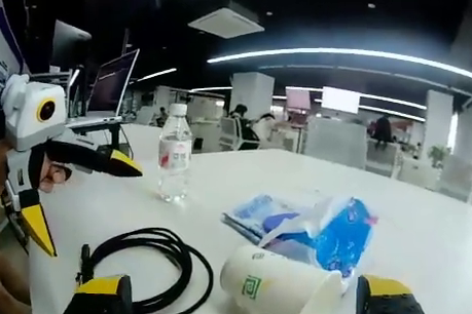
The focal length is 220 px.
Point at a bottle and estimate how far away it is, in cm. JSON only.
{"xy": [175, 147], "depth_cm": 35.4}
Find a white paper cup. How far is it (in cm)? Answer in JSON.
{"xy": [289, 296], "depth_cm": 12.5}
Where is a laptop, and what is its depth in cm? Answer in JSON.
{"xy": [104, 104], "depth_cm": 65.3}
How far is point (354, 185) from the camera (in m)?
0.651
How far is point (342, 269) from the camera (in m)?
0.187
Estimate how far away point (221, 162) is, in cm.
74.0
